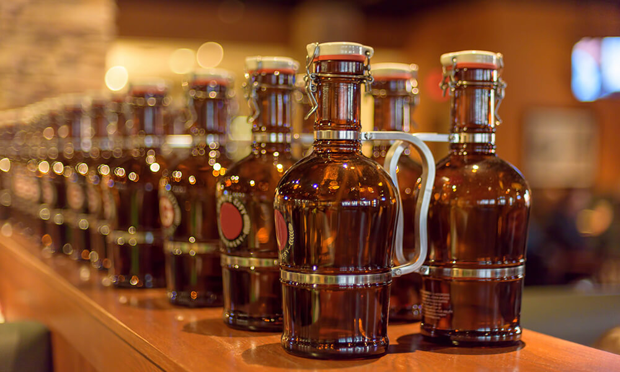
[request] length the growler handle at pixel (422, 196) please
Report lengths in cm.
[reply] 15.5 centimetres
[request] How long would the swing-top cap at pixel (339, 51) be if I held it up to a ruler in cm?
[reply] 7.3 centimetres
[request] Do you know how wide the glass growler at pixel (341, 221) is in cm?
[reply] 15.5 centimetres
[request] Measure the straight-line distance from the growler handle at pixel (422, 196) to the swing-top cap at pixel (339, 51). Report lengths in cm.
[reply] 19.7 centimetres
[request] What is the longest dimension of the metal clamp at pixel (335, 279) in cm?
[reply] 11.8 centimetres
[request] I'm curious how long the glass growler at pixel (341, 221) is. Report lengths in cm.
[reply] 33.2 centimetres
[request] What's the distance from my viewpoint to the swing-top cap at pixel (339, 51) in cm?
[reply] 117.5 centimetres
